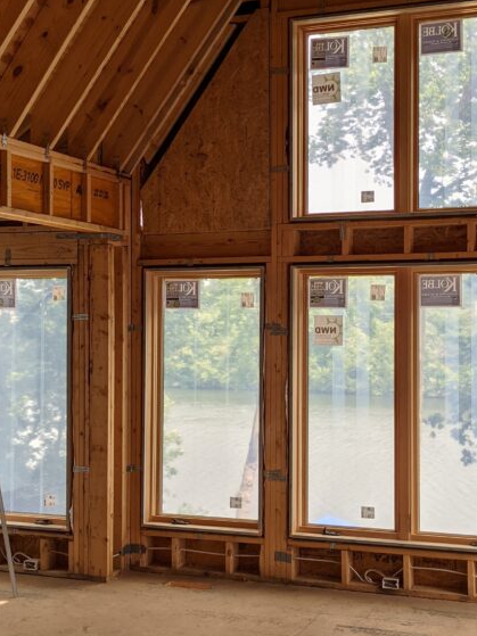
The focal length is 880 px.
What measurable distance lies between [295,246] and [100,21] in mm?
2347

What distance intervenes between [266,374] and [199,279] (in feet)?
3.44

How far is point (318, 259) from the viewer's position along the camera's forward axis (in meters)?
7.22

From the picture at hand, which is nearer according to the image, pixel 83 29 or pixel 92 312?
pixel 83 29

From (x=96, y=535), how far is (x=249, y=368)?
6.25 ft

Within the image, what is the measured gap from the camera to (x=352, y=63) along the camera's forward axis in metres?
7.20

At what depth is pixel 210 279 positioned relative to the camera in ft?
25.3

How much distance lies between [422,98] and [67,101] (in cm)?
275

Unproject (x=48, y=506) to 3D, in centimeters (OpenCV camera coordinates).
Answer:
(-165, 164, 791)

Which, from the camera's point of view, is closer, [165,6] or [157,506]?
[165,6]

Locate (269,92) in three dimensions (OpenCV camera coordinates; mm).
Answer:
(261, -1896, 7403)

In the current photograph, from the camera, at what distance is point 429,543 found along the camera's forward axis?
6876mm

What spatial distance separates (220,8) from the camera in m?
7.15

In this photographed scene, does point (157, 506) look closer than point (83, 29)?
No

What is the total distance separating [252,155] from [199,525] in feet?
10.5

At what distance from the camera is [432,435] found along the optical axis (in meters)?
6.93

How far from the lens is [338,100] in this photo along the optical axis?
23.8 feet

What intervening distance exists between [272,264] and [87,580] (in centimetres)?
309

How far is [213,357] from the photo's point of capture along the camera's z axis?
7678mm

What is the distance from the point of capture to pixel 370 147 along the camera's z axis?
281 inches

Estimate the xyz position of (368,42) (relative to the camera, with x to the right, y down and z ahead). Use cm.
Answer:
(106, -226, 715)
